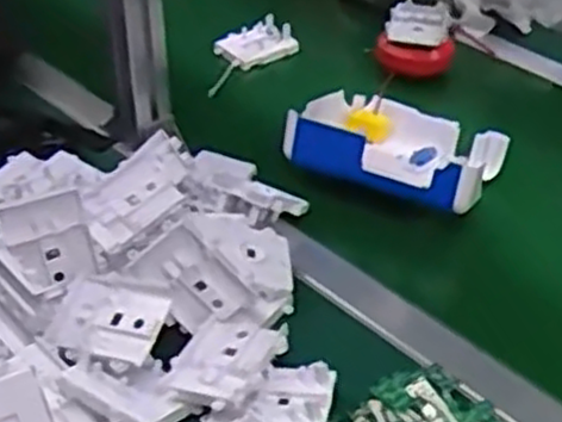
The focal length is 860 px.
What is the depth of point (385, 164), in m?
0.807
